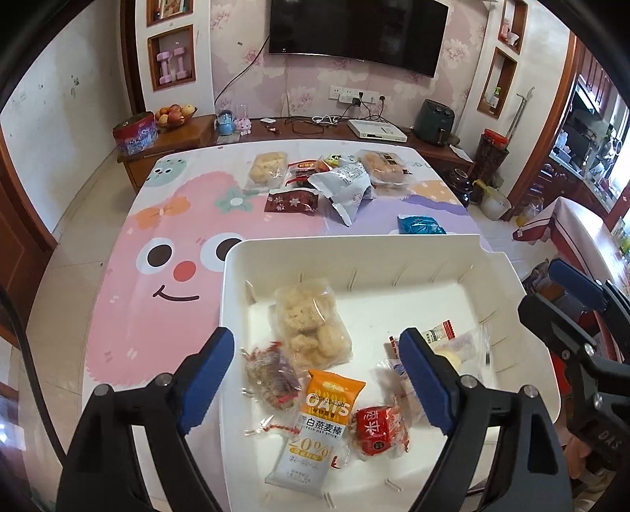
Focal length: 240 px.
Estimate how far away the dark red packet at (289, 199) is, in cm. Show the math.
True span ≈ 8.1 cm
Edge pixels: (267, 199), (317, 200)
Span in pixels = sqrt((317 - 267)^2 + (200 - 199)^2) = 50 px
Depth = focal length * true span / span in pixels = 240 * 8.1 / 50 = 38.9 cm
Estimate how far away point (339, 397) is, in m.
0.185
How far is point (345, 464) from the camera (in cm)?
17.1
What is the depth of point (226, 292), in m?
0.183
